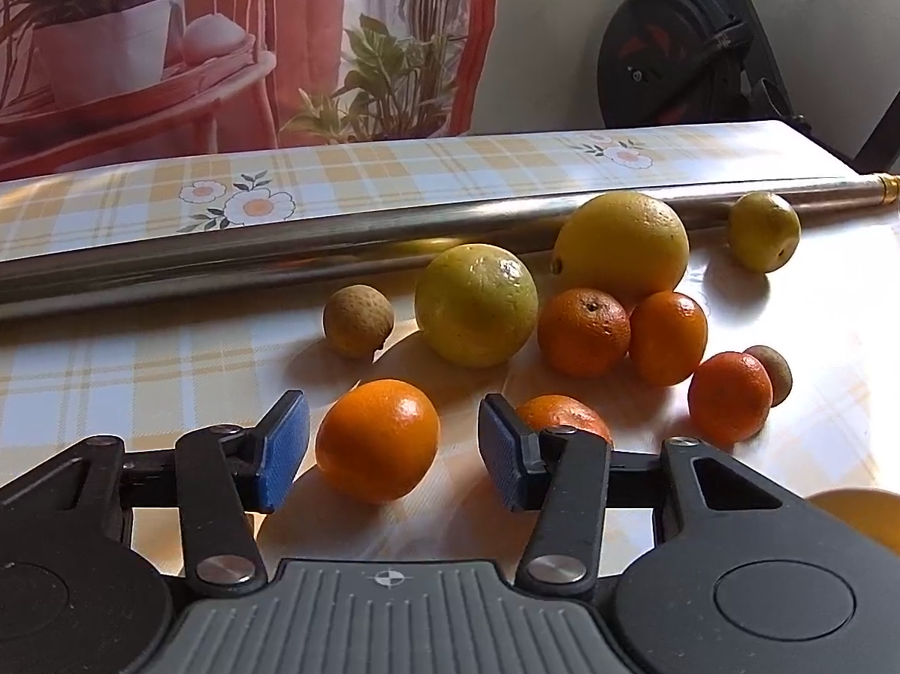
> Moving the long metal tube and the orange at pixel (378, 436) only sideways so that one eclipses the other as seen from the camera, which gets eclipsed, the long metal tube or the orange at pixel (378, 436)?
the long metal tube
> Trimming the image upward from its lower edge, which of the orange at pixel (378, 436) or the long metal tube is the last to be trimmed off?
the long metal tube
